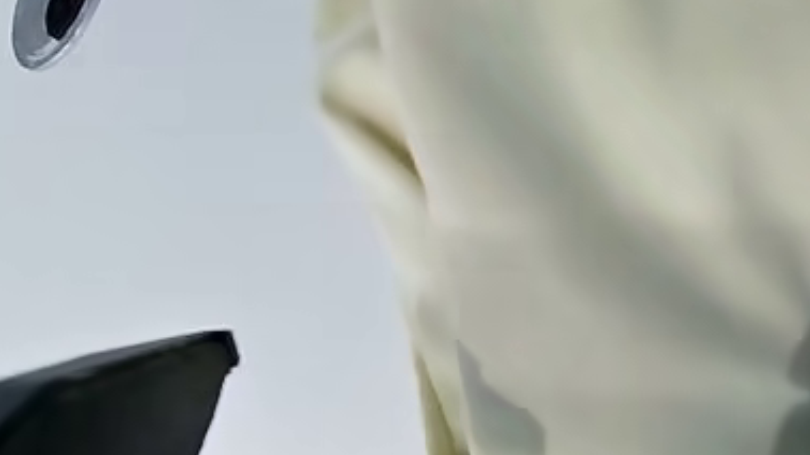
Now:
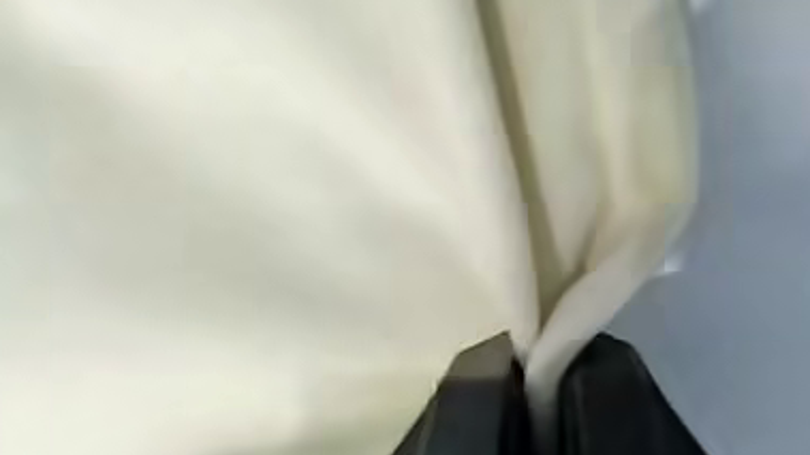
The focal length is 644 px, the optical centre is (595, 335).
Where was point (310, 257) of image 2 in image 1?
out of view
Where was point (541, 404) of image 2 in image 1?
moved
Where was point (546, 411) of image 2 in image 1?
moved
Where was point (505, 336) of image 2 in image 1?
moved
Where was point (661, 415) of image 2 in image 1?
on the gripper
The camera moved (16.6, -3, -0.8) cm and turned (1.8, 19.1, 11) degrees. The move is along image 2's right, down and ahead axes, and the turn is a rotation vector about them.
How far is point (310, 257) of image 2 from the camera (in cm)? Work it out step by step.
In image 1: out of view, so can't triangulate
Depth by eye: about 9.8 cm
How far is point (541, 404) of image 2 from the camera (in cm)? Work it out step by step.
In image 1: it moved, so can't triangulate
Depth by eye: about 7.5 cm
